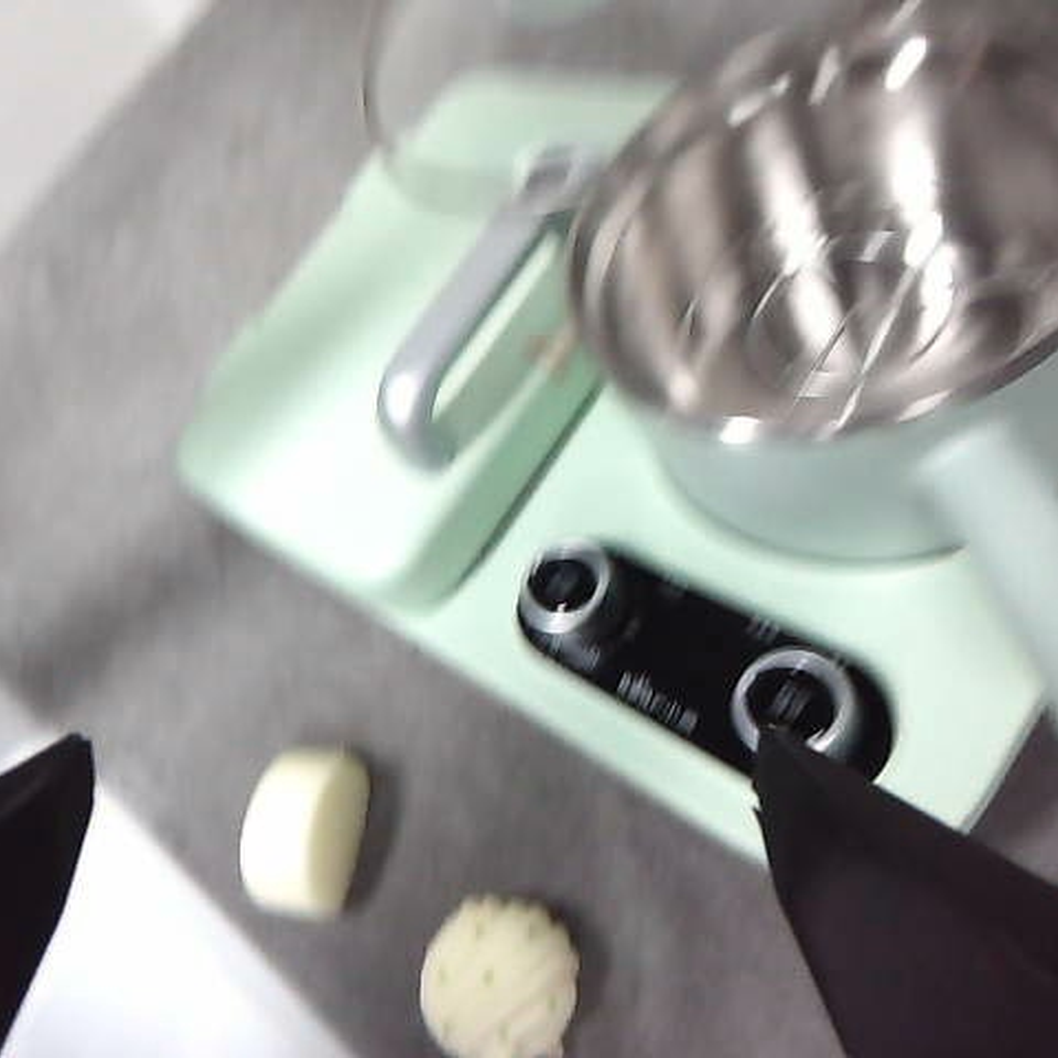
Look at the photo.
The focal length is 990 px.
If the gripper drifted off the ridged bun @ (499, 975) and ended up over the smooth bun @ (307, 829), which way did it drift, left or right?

left

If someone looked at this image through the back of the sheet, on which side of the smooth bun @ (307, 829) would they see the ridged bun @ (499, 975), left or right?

left

